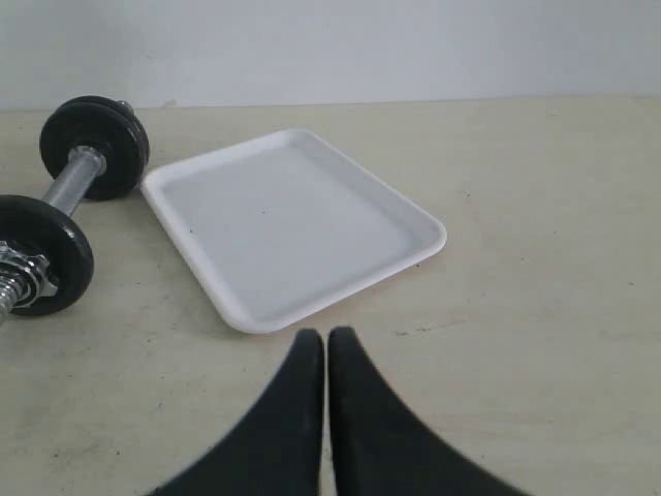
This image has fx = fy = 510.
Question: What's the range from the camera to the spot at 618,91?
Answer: 643 millimeters

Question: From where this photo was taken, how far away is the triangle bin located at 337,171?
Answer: No triangle bin in view, so I can't say.

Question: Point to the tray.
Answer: 294,221

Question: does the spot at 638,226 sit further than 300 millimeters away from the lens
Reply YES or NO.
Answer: YES

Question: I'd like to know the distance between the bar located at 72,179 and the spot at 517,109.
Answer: 496 millimeters

